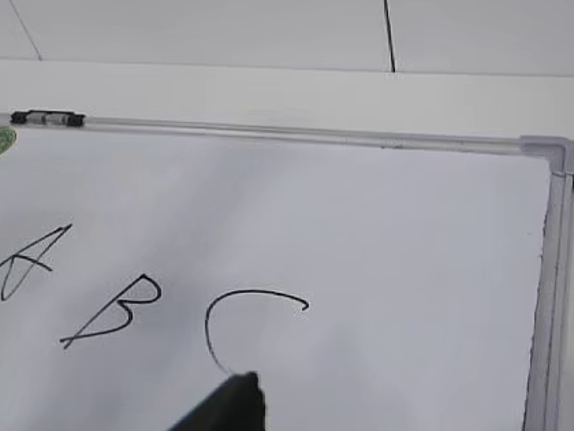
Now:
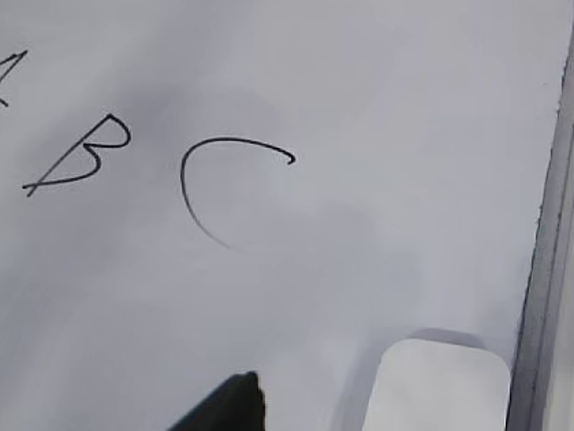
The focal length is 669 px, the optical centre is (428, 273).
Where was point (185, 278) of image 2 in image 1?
hidden
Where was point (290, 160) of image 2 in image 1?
[304, 307]
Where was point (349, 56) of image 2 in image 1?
[355, 218]
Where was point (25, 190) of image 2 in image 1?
[62, 343]
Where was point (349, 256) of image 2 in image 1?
[358, 389]
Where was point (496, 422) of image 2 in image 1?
out of view
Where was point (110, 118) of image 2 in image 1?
[143, 277]
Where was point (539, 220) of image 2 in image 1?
[531, 350]
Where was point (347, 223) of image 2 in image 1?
[356, 359]
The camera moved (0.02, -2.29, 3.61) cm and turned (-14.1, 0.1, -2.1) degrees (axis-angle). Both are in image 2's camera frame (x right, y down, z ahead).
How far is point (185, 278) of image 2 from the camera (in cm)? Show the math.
Match in image 1: hidden, so can't triangulate
Estimated depth ≈ 37.1 cm
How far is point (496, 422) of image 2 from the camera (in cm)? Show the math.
Match in image 1: out of view, so can't triangulate
Estimated depth ≈ 29.1 cm
